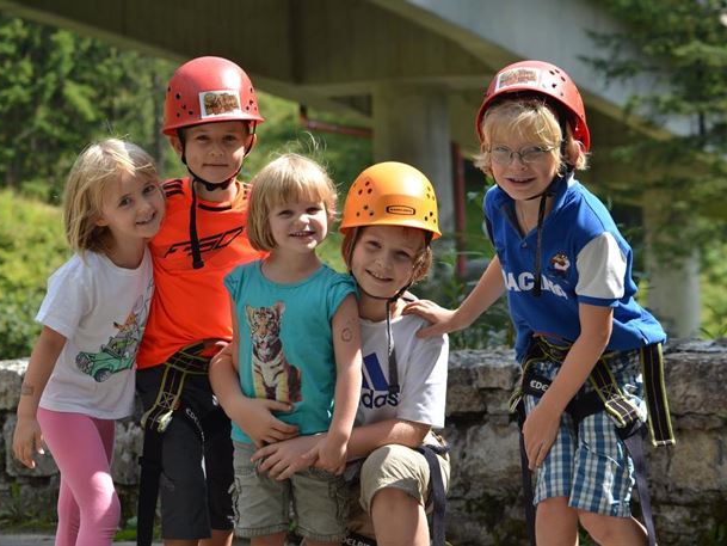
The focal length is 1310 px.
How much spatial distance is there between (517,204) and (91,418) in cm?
158

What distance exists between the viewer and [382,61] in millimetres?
18330

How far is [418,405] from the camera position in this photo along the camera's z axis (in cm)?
385

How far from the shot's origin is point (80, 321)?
4.22 meters

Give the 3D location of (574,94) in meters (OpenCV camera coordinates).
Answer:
(0.61, -0.51, 3.74)

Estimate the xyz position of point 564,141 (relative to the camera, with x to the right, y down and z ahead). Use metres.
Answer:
(0.57, -0.37, 3.71)

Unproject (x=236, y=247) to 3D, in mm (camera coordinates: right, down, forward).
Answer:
(-416, -82, 4291)

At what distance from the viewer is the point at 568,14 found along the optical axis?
17811 millimetres

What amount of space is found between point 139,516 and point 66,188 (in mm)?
1117

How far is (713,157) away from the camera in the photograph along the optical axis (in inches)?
713

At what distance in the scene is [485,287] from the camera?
419 cm

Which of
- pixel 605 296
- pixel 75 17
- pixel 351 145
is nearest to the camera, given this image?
pixel 605 296

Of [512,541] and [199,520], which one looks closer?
[199,520]

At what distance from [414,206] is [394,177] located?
0.11 meters

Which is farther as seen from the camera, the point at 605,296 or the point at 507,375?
the point at 507,375

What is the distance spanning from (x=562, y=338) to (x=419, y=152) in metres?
15.8

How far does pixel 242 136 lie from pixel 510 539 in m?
1.97

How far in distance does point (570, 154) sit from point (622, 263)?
1.14 ft

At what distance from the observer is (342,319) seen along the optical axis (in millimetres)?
3830

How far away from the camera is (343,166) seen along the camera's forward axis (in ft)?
104

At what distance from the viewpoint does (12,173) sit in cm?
2453

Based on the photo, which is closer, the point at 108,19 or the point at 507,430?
the point at 507,430

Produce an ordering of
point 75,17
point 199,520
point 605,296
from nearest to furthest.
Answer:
point 605,296
point 199,520
point 75,17
